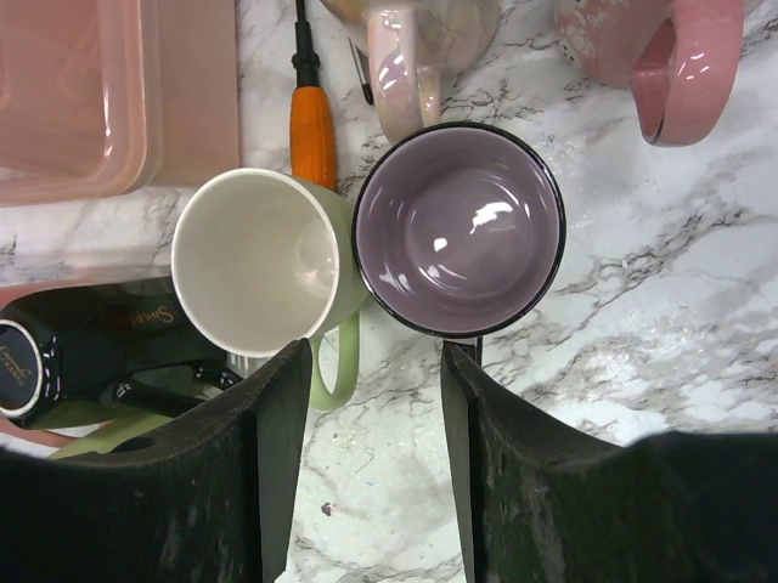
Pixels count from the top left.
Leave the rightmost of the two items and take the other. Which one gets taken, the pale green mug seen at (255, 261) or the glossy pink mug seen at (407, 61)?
the pale green mug
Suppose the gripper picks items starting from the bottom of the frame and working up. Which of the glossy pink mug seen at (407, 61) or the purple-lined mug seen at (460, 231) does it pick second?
the glossy pink mug
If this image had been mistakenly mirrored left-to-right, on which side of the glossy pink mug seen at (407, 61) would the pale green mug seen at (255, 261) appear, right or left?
right
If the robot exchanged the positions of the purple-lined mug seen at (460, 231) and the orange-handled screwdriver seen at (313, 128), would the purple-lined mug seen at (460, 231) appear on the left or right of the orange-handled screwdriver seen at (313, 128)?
left
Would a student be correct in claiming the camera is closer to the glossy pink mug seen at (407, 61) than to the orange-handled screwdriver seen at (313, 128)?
yes
